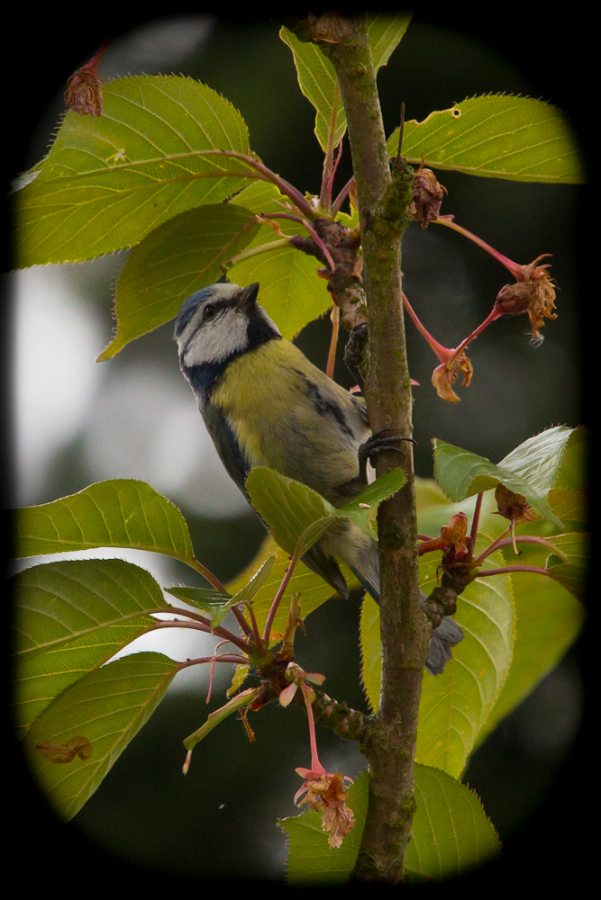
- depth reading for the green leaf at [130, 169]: 281 millimetres
